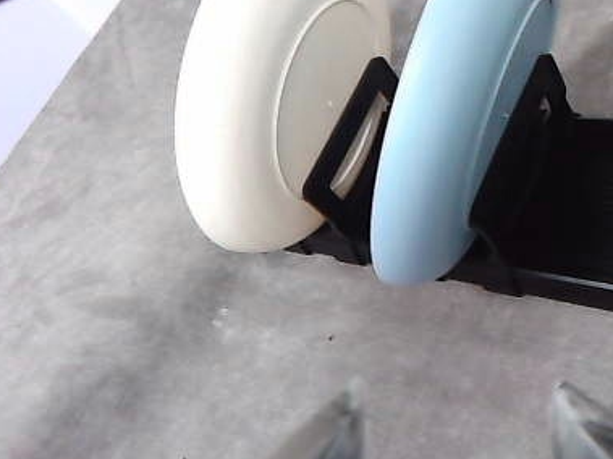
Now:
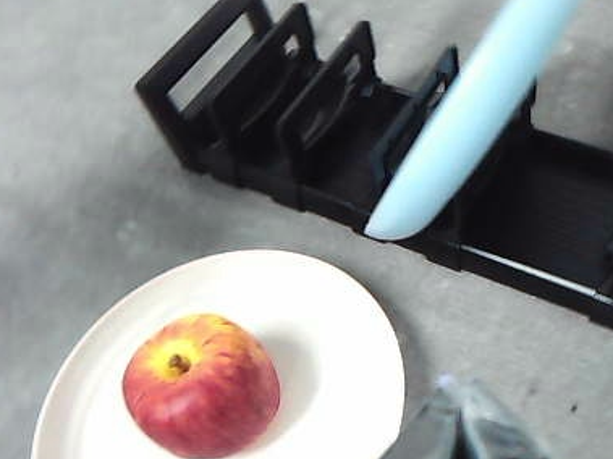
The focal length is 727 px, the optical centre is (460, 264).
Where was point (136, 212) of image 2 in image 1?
[227, 297]
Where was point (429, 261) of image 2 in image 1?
[488, 290]
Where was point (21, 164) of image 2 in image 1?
[137, 273]
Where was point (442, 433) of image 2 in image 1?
on the gripper
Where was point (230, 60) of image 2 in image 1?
hidden
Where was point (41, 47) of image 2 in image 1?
[145, 161]
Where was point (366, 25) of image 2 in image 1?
[380, 60]
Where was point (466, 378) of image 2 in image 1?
[538, 417]
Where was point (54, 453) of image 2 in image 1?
out of view
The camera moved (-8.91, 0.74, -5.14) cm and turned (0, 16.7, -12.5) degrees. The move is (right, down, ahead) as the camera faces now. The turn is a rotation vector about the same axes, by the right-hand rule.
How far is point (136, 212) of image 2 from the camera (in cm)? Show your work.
Same point in image 1: (227, 297)
Lens distortion: small
With the camera's turn undone = (227, 297) rotated by (0, -16.7, 12.5) degrees = (-39, 217)
Shift in x = -39 - 136 = -175 px
Pixels from centre = -39 - 460 = -499 px
Depth = (focal length × move right - pixels from centre × move ahead) / shift = (727 × (-8.91) - (-499) × (-5.14)) / (-175) = (-6477.57 - 2564.86) / (-175) = -9042.43 / (-175) = 51.7 cm
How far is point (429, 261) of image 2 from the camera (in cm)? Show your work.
Same point in image 1: (488, 290)
Lens distortion: small
With the camera's turn undone = (488, 290) rotated by (0, -16.7, 12.5) degrees = (267, 273)
Shift in x = 267 - 429 = -162 px
Pixels from centre = 267 - 460 = -193 px
Depth = (focal length × move right - pixels from centre × move ahead) / shift = (727 × (-8.91) - (-193) × (-5.14)) / (-162) = (-6477.57 - 992.02) / (-162) = -7469.59 / (-162) = 46.1 cm
